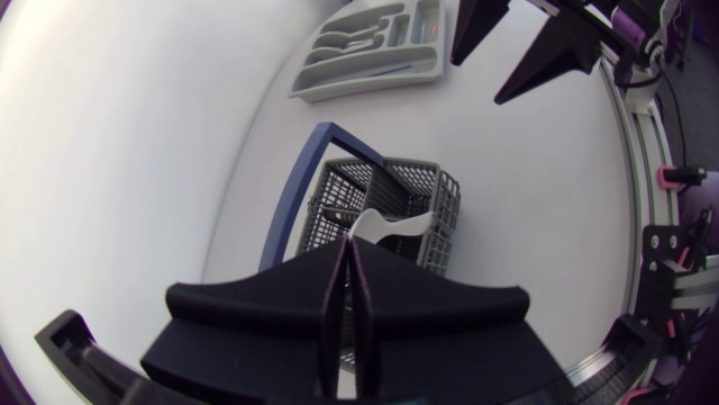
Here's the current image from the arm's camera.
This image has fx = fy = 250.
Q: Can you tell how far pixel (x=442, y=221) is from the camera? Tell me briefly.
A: The distance from the camera to pixel (x=442, y=221) is 0.240 metres.
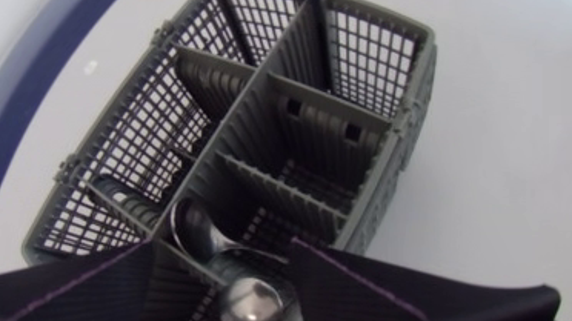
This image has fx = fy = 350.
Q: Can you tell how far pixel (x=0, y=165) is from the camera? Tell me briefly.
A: The distance from the camera to pixel (x=0, y=165) is 0.059 metres.
